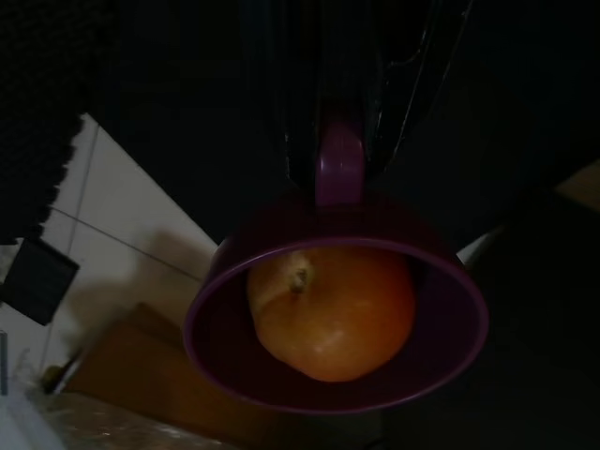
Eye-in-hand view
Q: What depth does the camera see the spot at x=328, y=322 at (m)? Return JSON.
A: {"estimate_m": 0.104}
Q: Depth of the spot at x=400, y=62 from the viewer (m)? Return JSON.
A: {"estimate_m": 0.061}
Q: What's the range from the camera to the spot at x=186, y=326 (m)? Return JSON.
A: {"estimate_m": 0.101}
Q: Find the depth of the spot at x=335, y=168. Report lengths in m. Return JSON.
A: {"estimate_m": 0.075}
